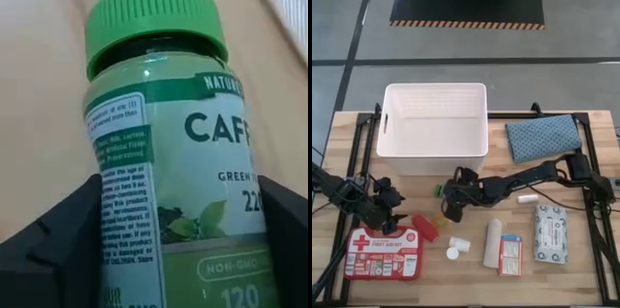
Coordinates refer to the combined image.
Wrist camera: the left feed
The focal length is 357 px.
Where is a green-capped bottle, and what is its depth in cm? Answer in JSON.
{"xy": [172, 169], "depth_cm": 8.2}
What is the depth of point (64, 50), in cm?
15.6
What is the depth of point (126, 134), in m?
0.087
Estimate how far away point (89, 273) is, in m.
0.077
